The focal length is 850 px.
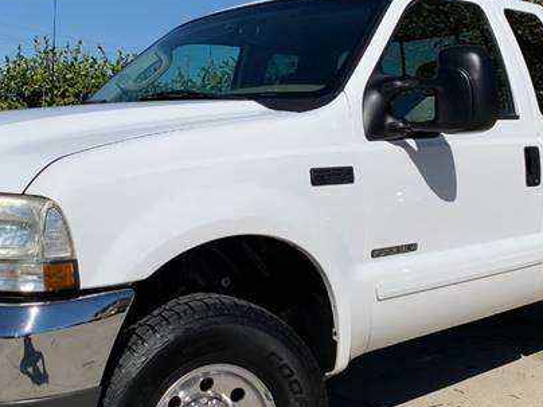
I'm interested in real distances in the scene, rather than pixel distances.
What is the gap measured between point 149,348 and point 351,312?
936 mm

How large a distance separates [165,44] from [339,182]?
1.60m

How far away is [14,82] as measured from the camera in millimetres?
9241

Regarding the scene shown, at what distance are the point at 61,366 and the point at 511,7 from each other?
3118 millimetres

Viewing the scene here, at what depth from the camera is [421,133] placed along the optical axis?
3.40 meters

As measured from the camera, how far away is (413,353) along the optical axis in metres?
5.39

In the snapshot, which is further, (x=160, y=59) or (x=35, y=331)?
(x=160, y=59)

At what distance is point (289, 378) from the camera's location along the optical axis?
2834mm

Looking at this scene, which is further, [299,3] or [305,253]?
[299,3]

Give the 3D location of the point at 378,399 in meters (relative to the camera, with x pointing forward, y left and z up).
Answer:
(4.48, -0.56, -1.03)

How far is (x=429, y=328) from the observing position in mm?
3592

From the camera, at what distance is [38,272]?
2.30 metres

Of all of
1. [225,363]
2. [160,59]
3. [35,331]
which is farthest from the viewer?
[160,59]

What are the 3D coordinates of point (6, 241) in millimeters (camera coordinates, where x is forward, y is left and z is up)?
(2301, 727, -103)

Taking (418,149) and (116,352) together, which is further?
(418,149)

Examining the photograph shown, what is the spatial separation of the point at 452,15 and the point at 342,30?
29.2 inches

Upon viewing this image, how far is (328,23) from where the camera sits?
3.63 m

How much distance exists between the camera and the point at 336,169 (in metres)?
3.07

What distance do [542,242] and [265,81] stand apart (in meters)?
1.57

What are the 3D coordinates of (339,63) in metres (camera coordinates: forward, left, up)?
(3.36, -0.26, 0.55)

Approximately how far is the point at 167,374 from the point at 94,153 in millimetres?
692

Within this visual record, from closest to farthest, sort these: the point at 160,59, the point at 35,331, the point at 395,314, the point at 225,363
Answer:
the point at 35,331 < the point at 225,363 < the point at 395,314 < the point at 160,59

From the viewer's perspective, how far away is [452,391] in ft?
15.2
